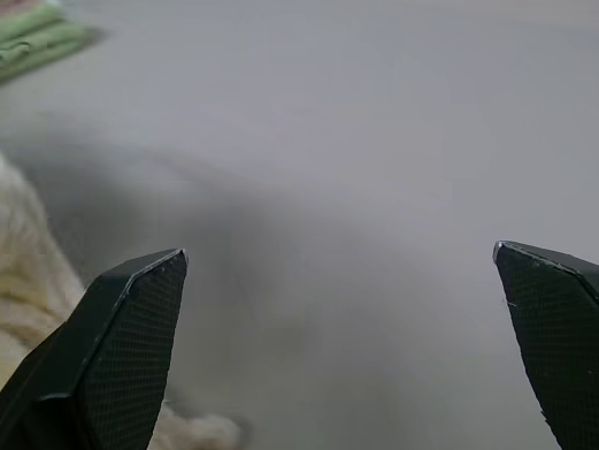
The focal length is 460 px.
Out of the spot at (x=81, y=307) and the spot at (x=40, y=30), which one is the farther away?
the spot at (x=40, y=30)
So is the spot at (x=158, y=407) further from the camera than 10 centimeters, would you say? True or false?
false
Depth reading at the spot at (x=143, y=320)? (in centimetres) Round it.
8 centimeters
